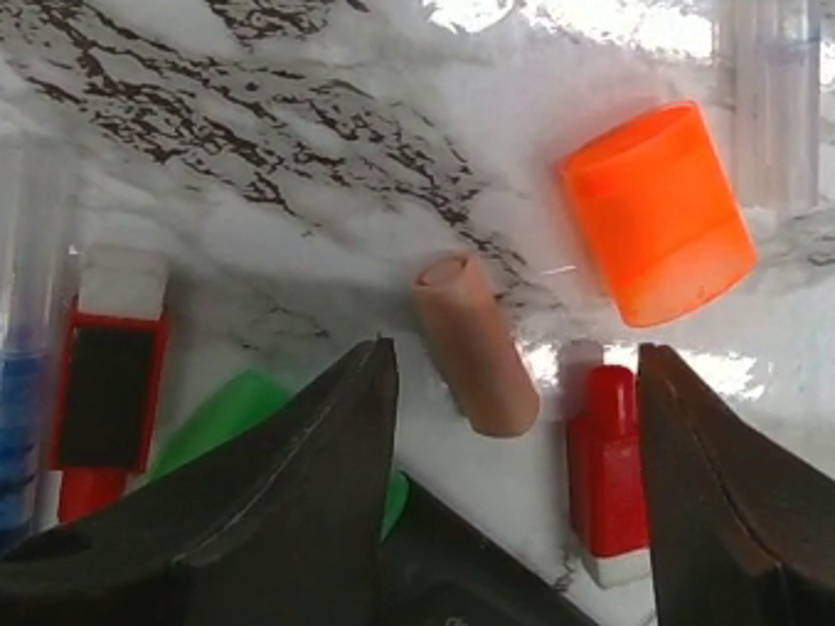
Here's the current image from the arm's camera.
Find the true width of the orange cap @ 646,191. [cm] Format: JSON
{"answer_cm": 2.6}

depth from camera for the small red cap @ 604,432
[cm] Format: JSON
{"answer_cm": 17.1}

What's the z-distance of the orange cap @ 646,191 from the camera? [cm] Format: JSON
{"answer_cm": 15.8}

